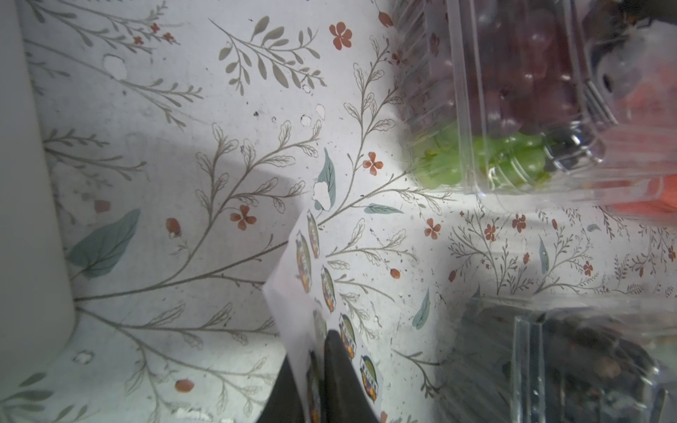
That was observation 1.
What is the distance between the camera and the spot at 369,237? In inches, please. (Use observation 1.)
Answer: 5.8
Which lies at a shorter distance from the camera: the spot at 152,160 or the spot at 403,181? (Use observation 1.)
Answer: spot at 152,160
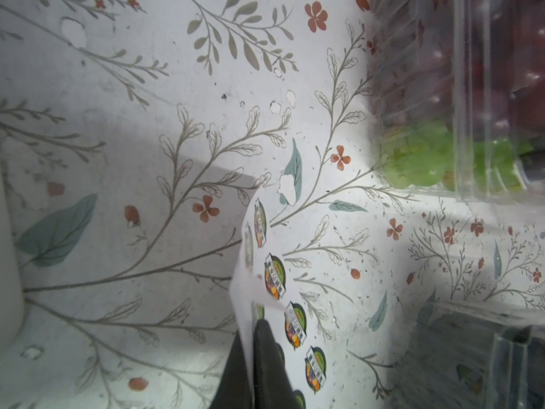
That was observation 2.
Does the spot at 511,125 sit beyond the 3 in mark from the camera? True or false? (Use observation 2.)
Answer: true
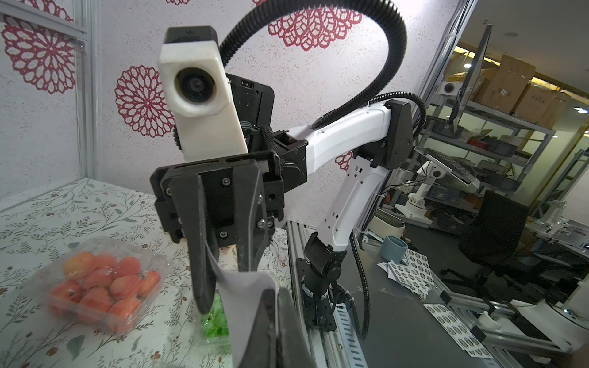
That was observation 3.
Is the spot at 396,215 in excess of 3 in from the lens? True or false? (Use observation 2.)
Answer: true
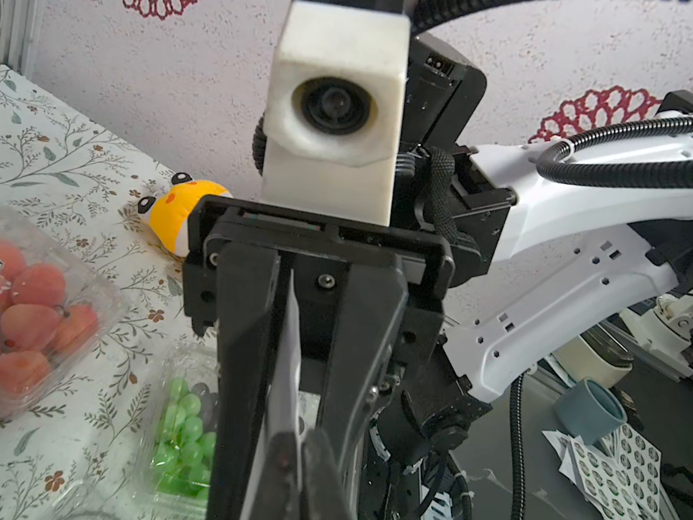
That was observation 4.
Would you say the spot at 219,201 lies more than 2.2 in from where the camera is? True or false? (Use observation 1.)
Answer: true
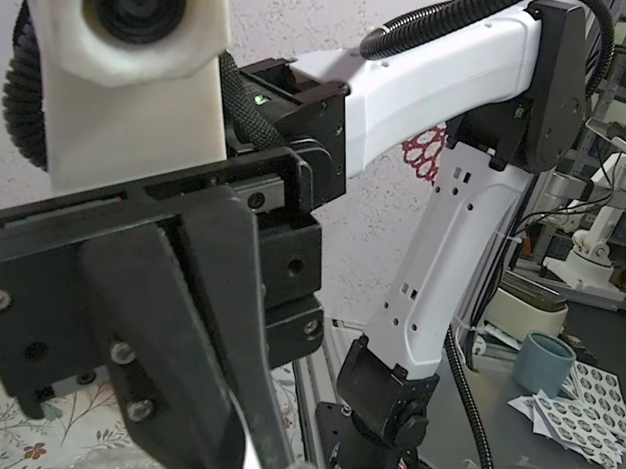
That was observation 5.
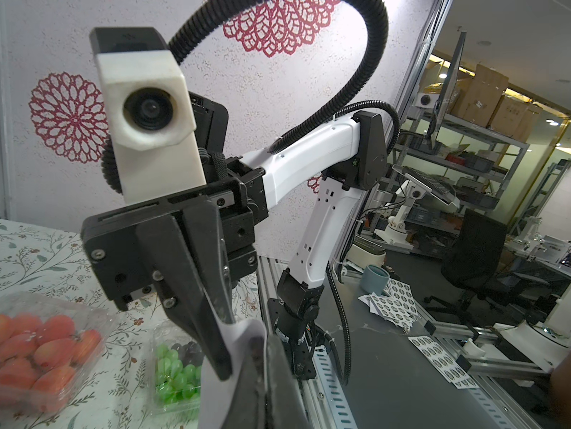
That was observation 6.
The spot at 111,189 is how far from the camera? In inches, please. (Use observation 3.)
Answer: 26.3
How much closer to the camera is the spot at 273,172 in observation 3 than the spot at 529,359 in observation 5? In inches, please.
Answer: 24.6
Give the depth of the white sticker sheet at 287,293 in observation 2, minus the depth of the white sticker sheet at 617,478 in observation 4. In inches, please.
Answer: -23.3
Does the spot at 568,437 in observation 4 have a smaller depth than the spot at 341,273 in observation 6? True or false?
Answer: true
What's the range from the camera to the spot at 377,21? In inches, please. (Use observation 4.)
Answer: 4.0
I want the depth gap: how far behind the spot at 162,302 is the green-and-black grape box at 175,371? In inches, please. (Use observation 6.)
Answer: 8.2
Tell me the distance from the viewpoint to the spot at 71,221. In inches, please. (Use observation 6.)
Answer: 25.5
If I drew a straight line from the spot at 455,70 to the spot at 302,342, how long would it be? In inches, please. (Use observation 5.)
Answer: 7.5
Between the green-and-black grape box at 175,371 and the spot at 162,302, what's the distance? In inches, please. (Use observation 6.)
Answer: 11.0
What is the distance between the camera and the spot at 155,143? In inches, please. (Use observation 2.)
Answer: 4.0
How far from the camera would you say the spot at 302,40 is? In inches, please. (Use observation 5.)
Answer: 26.0
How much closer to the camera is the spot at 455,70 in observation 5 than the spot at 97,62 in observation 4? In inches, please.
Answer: 14.1
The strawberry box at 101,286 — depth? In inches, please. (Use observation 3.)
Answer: 13.4
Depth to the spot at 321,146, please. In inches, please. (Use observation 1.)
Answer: 5.5
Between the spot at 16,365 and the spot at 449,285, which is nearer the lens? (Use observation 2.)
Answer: spot at 16,365
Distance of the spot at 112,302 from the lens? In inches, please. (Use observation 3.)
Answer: 12.9
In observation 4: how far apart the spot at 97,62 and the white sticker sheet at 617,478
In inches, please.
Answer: 40.7
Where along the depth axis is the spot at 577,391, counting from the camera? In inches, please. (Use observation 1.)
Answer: 3.6
